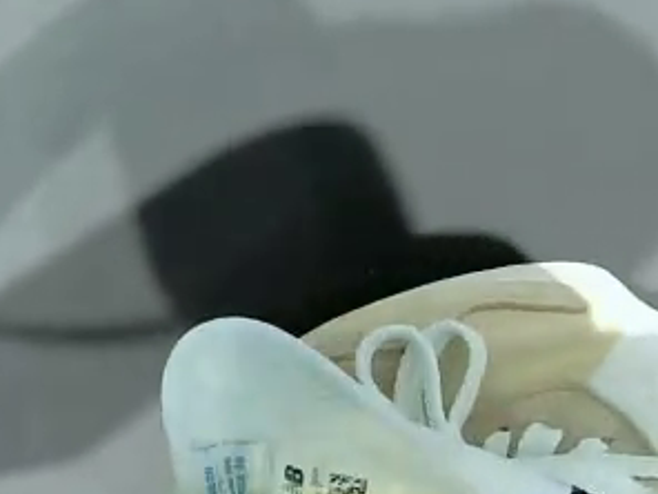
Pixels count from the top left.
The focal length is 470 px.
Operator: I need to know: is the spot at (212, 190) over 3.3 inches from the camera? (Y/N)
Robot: Y
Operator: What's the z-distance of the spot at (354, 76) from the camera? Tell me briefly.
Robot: That's 7.0 inches.
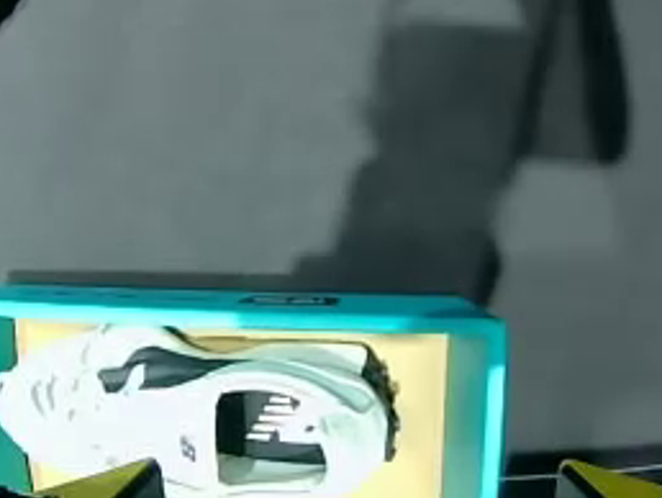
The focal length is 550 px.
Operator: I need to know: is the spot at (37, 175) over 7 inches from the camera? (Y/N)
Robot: Y
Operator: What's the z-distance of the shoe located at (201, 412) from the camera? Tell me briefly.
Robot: That's 11.2 inches.
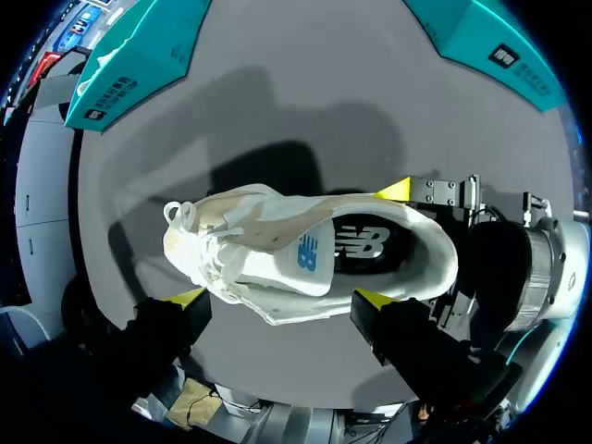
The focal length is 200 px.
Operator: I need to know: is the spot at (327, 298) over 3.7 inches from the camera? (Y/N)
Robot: Y
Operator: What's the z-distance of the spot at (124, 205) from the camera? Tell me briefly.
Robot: That's 11.6 inches.
